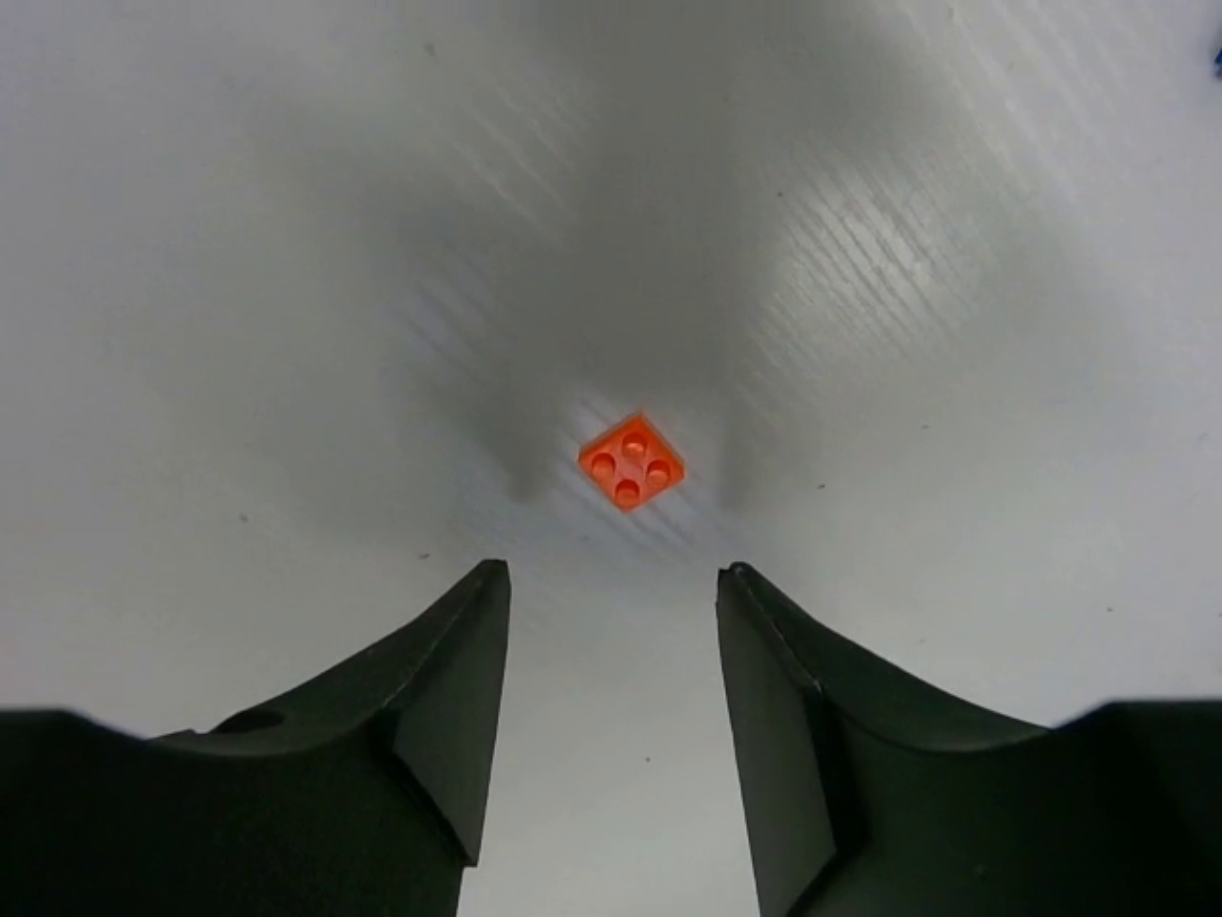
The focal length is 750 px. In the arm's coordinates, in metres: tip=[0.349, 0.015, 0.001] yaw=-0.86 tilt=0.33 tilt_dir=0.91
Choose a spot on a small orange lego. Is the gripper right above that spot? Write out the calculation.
Small orange lego: at (631, 459)
Spot straight below the gripper: (617, 523)
Gap right in the picture ≈ 0.003 m
Gap up in the picture ≈ 0.017 m
Picture right, in the arm's axes = (cos(yaw), sin(yaw)) = (cos(-0.86), sin(-0.86)) = (0.652, -0.758)
Picture up, in the arm's axes = (-sin(yaw), cos(yaw)) = (0.758, 0.652)
Move = gap right × picture right + gap up × picture up = 0.003 × (0.652, -0.758) + 0.017 × (0.758, 0.652) = (0.015, 0.009) m
New position = tip + move = (0.349, 0.015) + (0.015, 0.009) = (0.364, 0.024) m
Length of the move = √(0.015² + 0.009²) = 0.017 m
Lined up (within 0.02 m)? 0.017 < 0.02, so yes
